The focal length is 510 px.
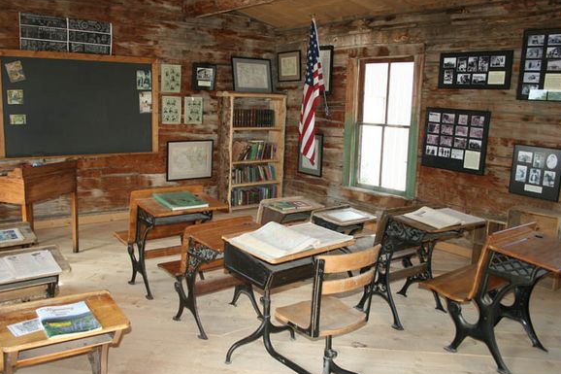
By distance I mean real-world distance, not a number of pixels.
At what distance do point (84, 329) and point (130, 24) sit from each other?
491 cm

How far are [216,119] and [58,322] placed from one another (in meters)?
5.11

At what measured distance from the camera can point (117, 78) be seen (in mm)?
6230

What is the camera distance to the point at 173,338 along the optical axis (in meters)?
3.44

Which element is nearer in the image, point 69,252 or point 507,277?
point 507,277

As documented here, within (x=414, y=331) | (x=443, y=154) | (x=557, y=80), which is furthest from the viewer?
(x=443, y=154)

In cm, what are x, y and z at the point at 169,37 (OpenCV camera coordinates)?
(-142, -191, 655)

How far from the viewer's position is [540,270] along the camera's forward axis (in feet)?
10.7

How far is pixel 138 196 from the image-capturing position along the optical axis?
4.07 meters

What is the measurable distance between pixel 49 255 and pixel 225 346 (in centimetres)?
124

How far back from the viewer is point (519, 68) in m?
4.85

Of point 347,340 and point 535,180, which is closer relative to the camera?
point 347,340

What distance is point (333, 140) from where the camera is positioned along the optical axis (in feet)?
22.1

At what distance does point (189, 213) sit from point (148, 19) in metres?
3.46

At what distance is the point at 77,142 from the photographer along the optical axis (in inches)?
240

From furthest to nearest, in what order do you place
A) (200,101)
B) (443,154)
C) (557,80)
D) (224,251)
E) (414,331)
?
(200,101), (443,154), (557,80), (414,331), (224,251)

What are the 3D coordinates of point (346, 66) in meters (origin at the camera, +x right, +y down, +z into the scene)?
(0.82, -1.50, 6.43)

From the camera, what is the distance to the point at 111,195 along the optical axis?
6.49m

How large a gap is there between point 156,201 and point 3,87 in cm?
285

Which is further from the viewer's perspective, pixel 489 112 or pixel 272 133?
pixel 272 133

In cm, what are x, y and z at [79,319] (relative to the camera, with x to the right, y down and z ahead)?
(-90, 59, 228)

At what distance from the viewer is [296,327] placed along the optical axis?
8.85 feet

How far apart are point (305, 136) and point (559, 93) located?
8.23 ft
